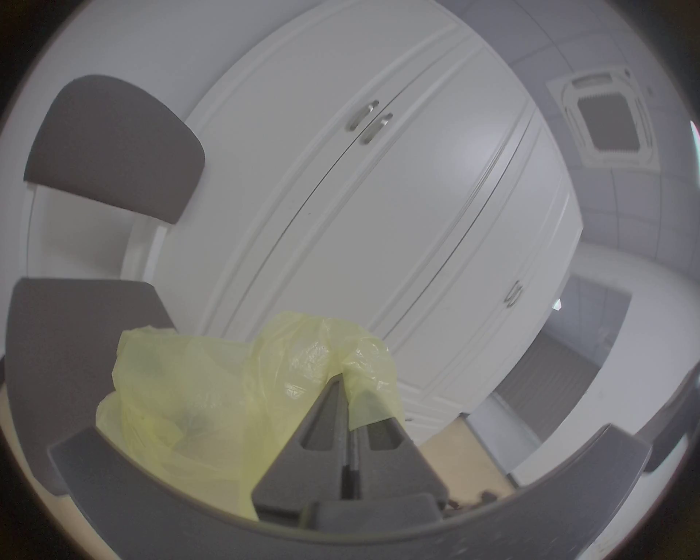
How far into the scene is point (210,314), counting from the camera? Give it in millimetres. 435 millimetres
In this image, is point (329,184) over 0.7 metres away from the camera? no
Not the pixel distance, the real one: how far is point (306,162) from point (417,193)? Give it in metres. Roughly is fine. 0.28 metres
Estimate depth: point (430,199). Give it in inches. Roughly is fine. 18 inches
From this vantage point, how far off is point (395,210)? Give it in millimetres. 441 millimetres
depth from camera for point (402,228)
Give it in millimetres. 459 millimetres
